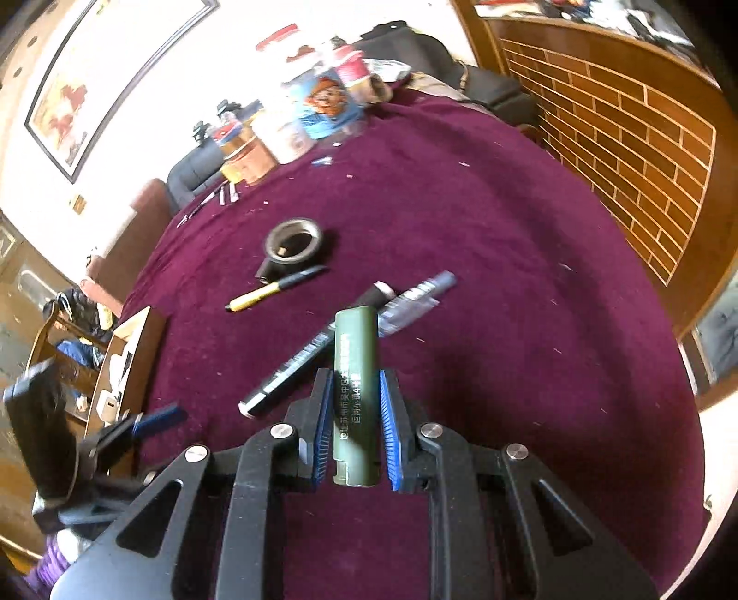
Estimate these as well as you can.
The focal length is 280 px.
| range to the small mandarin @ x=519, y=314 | not found |
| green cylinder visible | 1 |
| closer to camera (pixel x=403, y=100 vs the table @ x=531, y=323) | the table @ x=531, y=323 |
